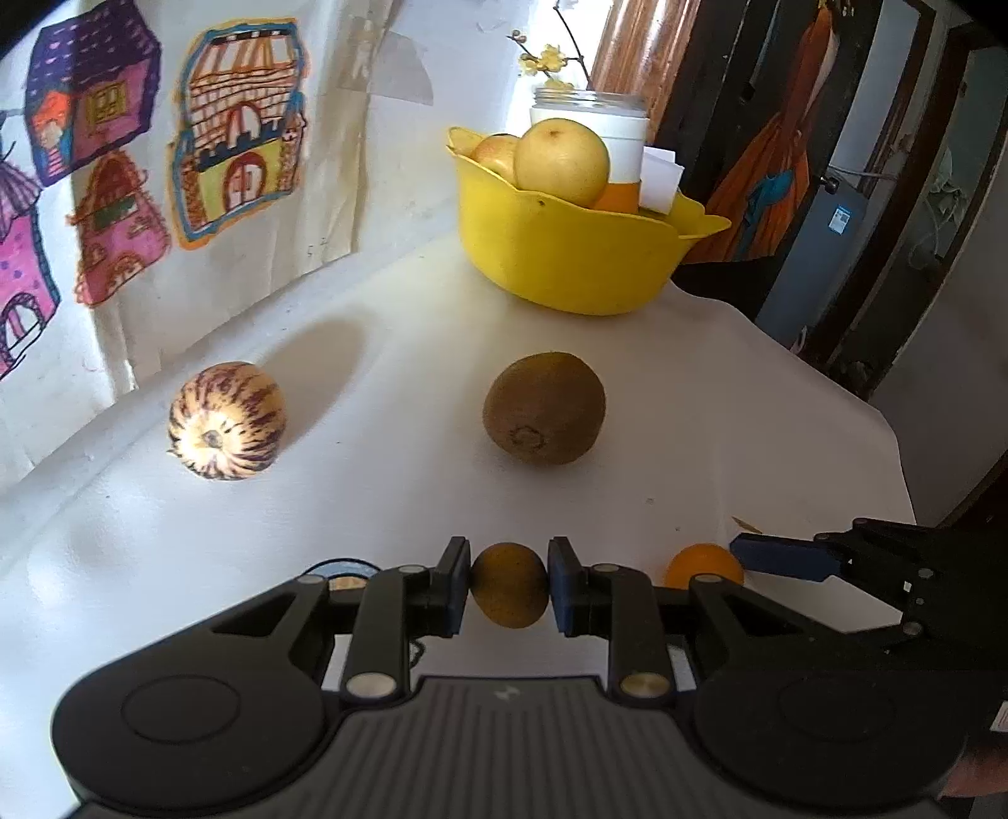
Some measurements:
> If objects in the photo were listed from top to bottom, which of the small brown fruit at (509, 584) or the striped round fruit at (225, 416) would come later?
The small brown fruit.
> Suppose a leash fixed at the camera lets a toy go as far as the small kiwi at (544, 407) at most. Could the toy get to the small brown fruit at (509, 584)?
Yes.
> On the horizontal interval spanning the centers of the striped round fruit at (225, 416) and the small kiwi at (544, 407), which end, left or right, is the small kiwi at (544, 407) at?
Right.
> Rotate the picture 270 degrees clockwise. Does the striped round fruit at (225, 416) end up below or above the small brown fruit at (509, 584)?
Below.
